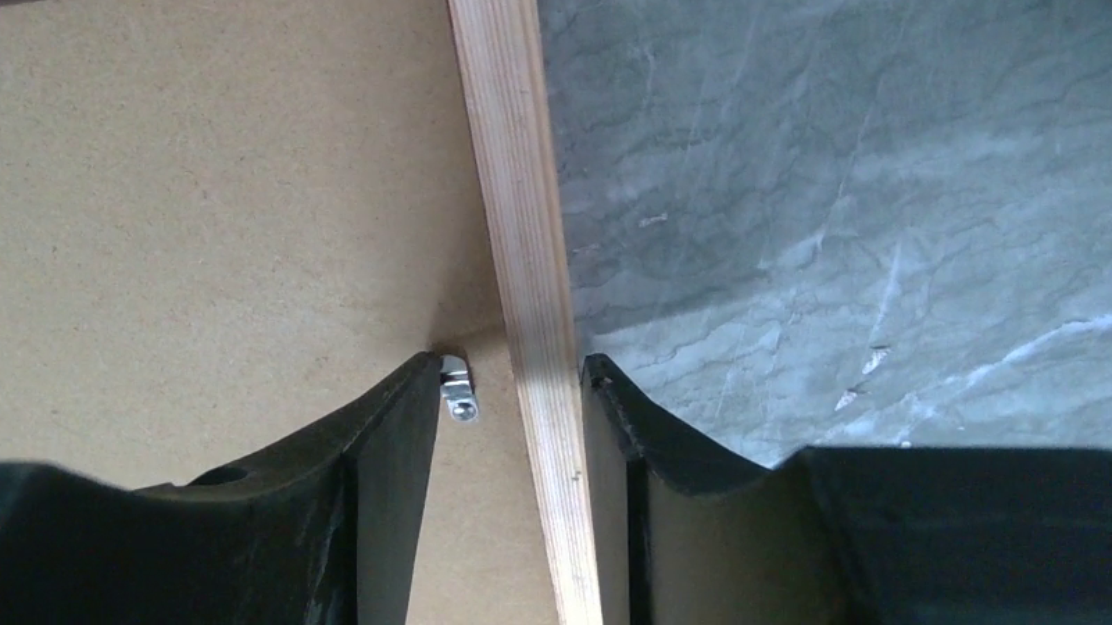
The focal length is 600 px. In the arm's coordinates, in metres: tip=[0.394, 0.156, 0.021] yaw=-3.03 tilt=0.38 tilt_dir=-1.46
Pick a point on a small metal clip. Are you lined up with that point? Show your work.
Small metal clip: at (460, 399)
Where the gripper would land: (511, 364)
Offset right in the picture ≈ -0.014 m
Offset up in the picture ≈ -0.016 m
Picture right, in the arm's axes = (cos(yaw), sin(yaw)) = (cos(-3.03), sin(-3.03)) = (-0.994, -0.111)
Picture up, in the arm's axes = (-sin(yaw), cos(yaw)) = (0.111, -0.994)
Move = offset right × picture right + offset up × picture up = -0.014 × (-0.994, -0.111) + (-0.016) × (0.111, -0.994) = (0.012, 0.017) m
Goal = tip + move = (0.394, 0.156) + (0.012, 0.017) = (0.406, 0.173) m
Distance to move = √(0.012² + 0.017²) = 0.021 m
Lined up (within 0.02 m)? 0.021 ≥ 0.02, so no
